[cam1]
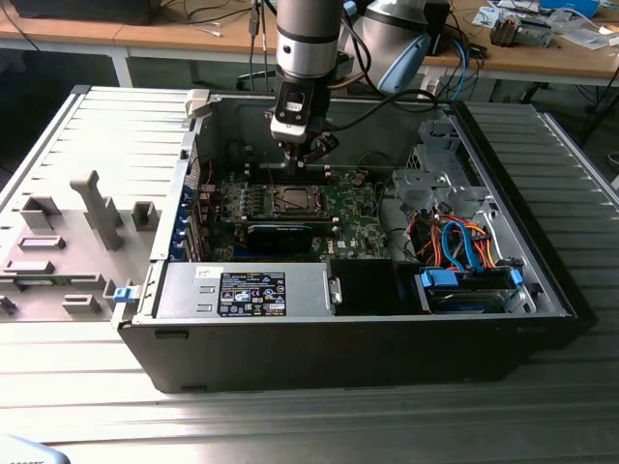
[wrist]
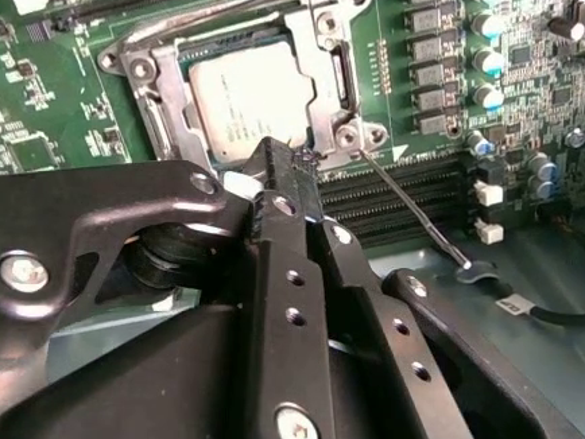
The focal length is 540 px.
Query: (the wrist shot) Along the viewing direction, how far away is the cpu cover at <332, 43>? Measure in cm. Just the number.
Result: 19.8
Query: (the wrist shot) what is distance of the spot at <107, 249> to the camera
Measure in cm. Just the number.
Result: 9.4
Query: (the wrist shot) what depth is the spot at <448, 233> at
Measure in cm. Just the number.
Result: 25.2
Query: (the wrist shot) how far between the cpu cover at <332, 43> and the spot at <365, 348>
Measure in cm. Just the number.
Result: 13.6
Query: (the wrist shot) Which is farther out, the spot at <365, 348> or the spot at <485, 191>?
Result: spot at <485, 191>
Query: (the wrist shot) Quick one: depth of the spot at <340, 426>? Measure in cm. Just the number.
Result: 7.7
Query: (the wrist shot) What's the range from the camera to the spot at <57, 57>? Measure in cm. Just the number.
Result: 19.0
